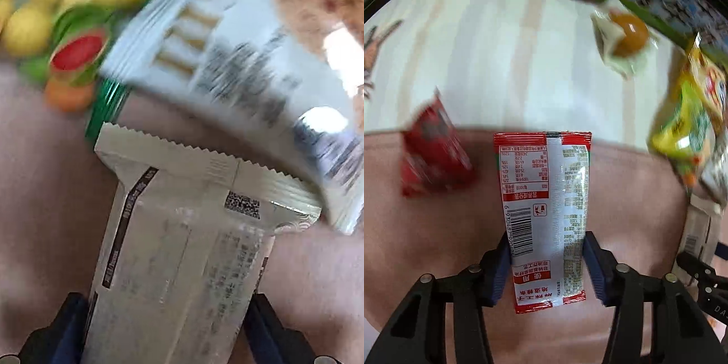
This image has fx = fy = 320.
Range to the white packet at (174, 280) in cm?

Roughly 8.9 cm.

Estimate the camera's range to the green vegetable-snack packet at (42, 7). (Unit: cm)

Roughly 9.2 cm.

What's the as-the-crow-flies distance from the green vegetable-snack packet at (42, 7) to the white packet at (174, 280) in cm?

Roughly 9.8 cm.

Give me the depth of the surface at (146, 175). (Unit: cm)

Roughly 9.3 cm.

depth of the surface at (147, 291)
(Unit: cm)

Roughly 8.9 cm.

